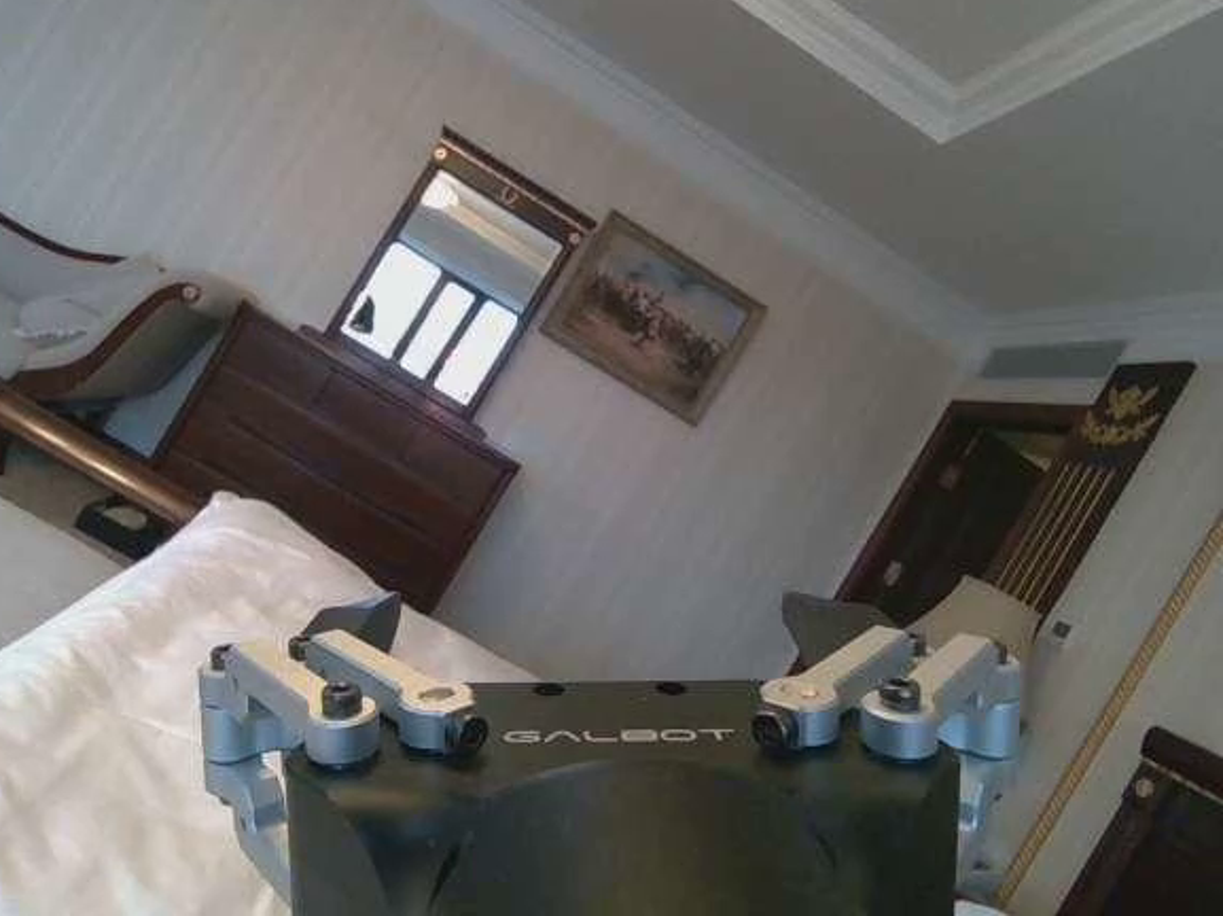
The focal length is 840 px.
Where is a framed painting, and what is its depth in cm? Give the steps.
Location: (656, 314)
Opposite edges: (569, 265), (731, 369)
Span in pixels = sqrt((731 - 569)^2 + (369 - 265)^2) = 193 px
Actual span: about 82.5 cm
Distance from the camera = focal length * actual span / span in pixels = 840 * 82.5 / 193 = 359.1 cm
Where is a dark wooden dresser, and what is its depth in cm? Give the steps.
Location: (335, 456)
Opposite edges: (198, 384), (481, 528)
Span in pixels = sqrt((481 - 198)^2 + (528 - 384)^2) = 318 px
Actual span: about 112.4 cm
Distance from the camera = focal length * actual span / span in pixels = 840 * 112.4 / 318 = 296.9 cm
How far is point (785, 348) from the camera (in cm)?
361.9
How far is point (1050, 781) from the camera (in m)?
2.207
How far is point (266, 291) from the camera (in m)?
3.367
